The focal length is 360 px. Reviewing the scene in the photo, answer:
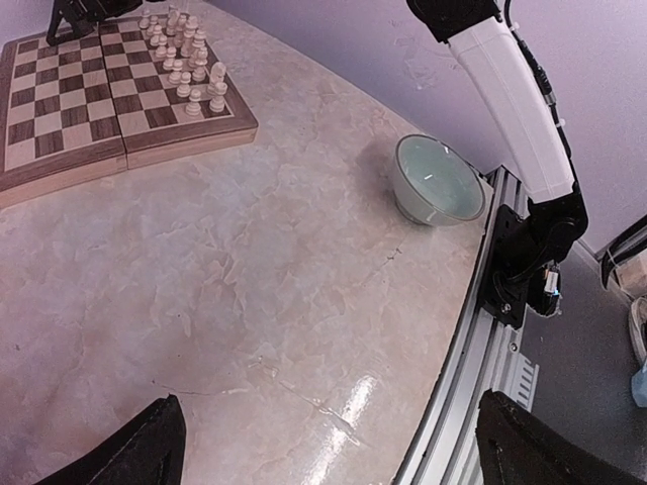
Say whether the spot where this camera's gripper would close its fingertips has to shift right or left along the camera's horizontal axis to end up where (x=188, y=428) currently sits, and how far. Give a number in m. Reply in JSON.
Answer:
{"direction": "left", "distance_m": 0.097}

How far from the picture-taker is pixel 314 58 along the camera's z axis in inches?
24.09

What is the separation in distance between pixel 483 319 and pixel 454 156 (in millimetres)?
197

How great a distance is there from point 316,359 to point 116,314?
0.163 m

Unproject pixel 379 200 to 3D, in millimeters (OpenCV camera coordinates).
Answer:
(63, -49, 405)

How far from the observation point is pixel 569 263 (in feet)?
1.641

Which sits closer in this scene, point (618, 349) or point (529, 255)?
point (529, 255)

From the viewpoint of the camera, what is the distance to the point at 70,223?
25.6 centimetres

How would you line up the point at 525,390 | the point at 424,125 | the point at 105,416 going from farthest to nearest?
1. the point at 424,125
2. the point at 525,390
3. the point at 105,416

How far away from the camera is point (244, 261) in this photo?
0.995 ft

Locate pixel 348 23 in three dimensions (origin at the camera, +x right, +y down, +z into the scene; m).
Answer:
(0.041, -0.380, 0.539)

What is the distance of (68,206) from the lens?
26.3 centimetres

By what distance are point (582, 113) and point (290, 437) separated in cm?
59.6

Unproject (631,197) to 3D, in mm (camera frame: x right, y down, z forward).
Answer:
(546, -81, 469)

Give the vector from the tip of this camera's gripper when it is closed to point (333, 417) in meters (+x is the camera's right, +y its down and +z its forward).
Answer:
(0.005, 0.087, 0.165)

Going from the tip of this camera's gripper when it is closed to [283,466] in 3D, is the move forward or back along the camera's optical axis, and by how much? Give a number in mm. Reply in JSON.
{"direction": "forward", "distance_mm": 132}

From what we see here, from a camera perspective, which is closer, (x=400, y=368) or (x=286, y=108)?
(x=400, y=368)

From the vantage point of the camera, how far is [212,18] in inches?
20.00

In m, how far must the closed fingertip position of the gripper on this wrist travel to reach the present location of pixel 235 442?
0.172

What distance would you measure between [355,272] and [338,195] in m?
0.092

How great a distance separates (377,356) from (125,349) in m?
0.208

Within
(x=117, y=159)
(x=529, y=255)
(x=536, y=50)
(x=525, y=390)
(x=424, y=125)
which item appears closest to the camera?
(x=117, y=159)

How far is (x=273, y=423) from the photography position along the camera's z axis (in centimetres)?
24.1

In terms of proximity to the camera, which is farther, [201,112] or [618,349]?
[618,349]

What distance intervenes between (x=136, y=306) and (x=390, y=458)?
0.237 meters

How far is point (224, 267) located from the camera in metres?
0.294

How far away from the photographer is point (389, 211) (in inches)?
15.80
